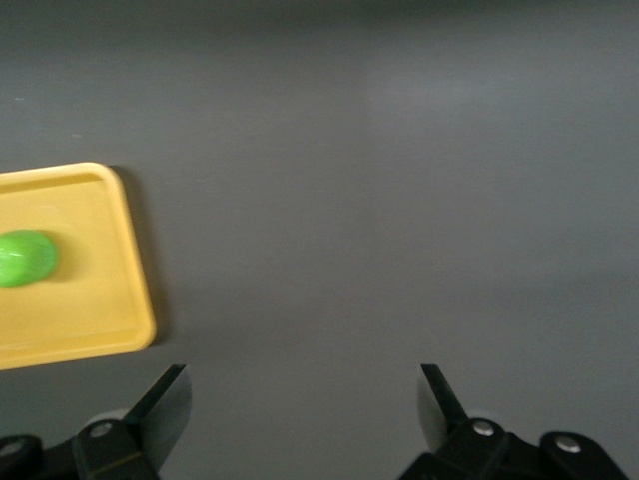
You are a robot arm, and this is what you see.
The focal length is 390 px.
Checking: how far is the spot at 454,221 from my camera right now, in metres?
0.551
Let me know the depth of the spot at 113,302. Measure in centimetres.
56.1
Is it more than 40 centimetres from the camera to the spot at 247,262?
Yes
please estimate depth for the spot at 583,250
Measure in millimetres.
565
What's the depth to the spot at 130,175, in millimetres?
528
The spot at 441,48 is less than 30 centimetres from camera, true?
No
